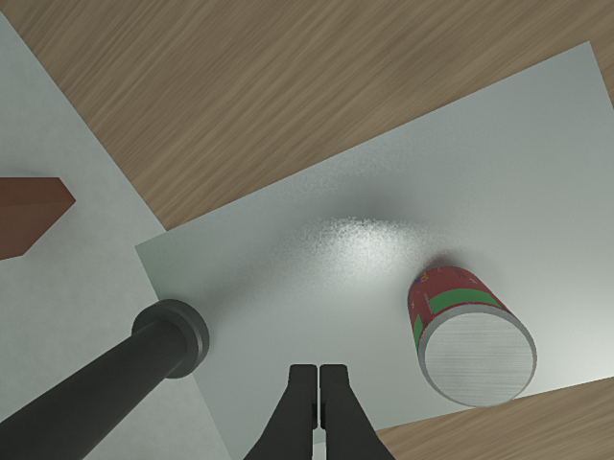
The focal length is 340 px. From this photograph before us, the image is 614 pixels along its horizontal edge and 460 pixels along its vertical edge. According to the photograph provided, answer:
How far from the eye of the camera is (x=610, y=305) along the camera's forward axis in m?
0.304

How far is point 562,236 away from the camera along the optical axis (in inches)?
11.94

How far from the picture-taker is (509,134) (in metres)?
0.300

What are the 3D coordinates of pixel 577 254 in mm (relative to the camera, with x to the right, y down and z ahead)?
(239, 22, 303)

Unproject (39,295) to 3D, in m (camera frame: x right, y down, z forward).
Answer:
(-1.231, 0.303, 1.578)

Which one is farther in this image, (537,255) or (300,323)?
(300,323)

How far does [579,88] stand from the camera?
0.284 m

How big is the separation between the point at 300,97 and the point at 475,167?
176 mm

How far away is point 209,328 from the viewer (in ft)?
1.287

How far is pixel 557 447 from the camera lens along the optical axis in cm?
33.3

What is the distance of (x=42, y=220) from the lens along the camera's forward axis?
4.642 feet

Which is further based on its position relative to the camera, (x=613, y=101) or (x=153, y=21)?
(x=153, y=21)

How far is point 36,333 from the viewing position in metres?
1.615

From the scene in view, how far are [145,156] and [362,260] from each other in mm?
261

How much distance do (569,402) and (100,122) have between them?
56.0 cm

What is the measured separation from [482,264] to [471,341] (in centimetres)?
11.8

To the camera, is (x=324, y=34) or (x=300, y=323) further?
(x=300, y=323)
